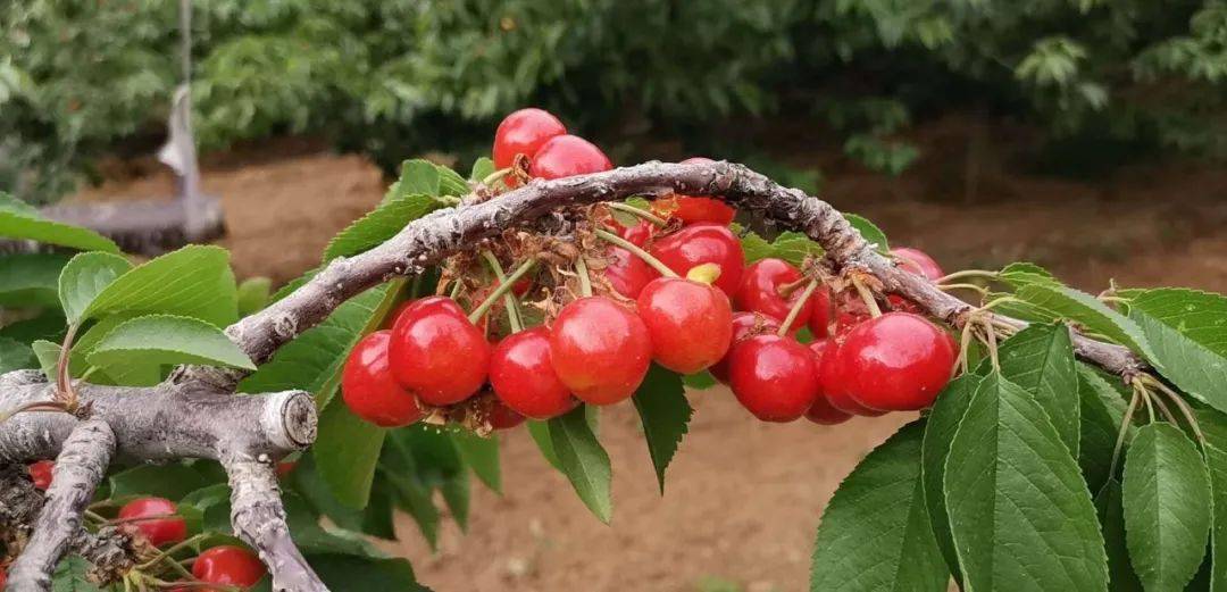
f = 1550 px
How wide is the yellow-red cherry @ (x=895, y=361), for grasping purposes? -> 0.023 m
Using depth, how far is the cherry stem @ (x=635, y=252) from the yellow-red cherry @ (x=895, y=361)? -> 0.058 m
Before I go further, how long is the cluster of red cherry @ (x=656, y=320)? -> 0.120 m
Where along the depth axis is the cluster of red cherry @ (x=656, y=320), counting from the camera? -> 0.308 m
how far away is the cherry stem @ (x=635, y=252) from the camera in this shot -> 0.323 m
